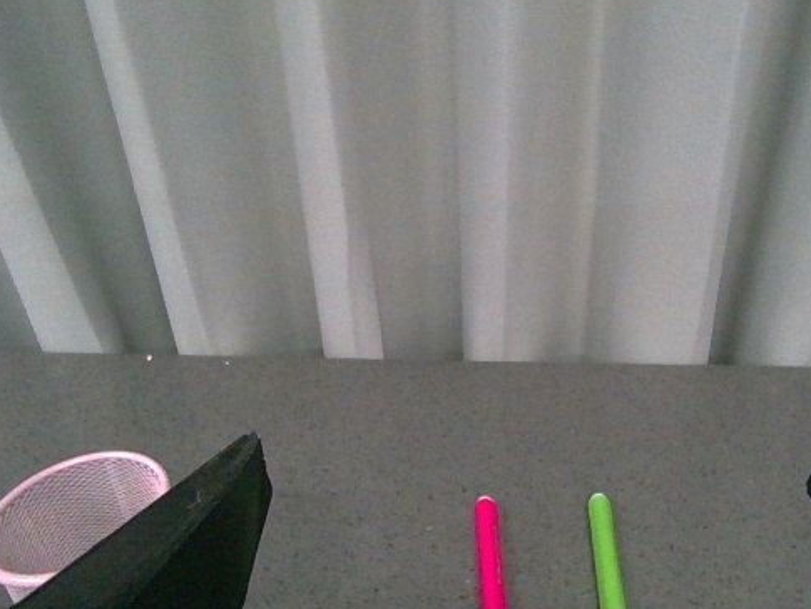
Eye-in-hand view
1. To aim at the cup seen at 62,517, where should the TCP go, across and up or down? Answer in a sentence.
9.4 in to the left and 8.4 in down should do it.
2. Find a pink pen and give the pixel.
490,586
